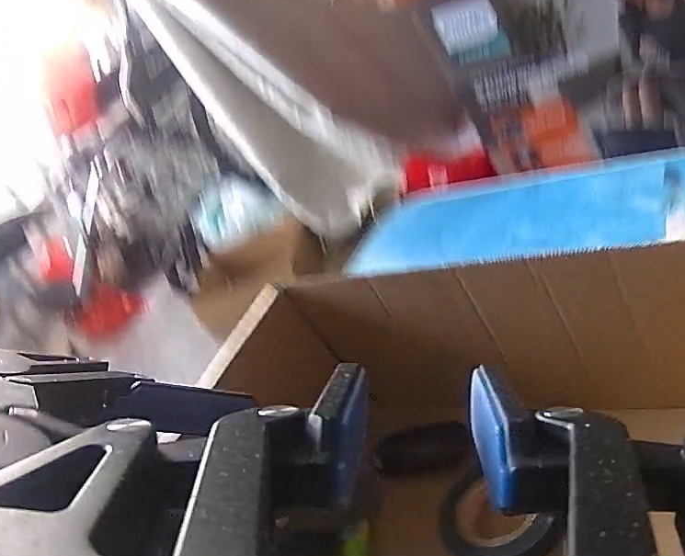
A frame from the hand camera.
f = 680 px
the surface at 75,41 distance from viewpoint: 198.8 cm
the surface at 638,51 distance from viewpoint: 92.9 cm
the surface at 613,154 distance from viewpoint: 107.5 cm
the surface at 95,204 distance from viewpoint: 179.1 cm
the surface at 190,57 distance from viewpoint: 144.2 cm
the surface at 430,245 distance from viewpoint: 57.9 cm
